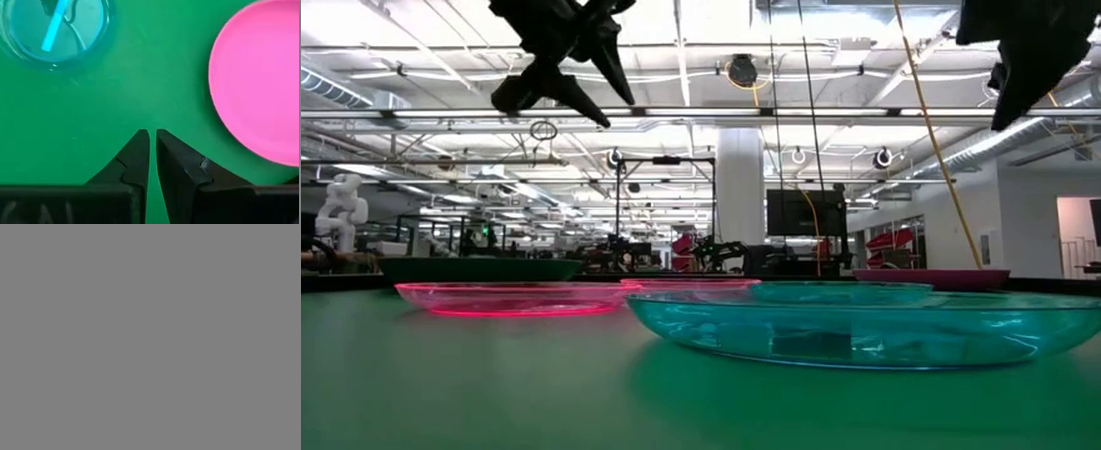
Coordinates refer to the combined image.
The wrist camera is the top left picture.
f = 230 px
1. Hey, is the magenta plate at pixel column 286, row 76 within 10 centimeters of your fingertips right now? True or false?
false
